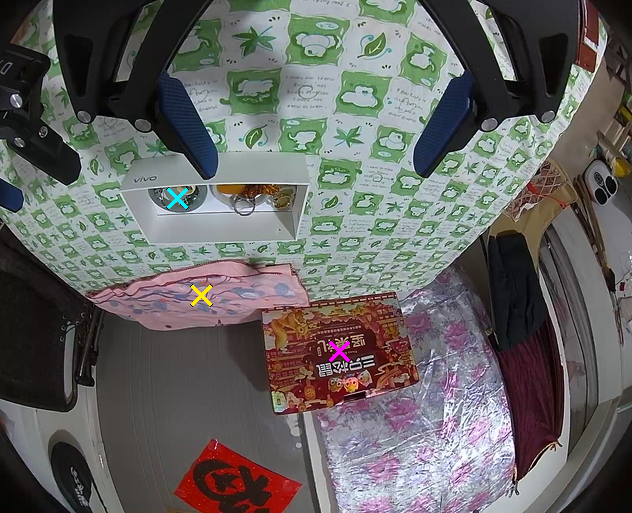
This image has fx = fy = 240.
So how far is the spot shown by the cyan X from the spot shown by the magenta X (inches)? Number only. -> 20.1
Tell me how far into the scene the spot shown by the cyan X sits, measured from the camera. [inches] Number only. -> 9.6
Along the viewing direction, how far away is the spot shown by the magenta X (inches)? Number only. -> 22.6
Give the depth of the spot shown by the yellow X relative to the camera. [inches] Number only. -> 18.3
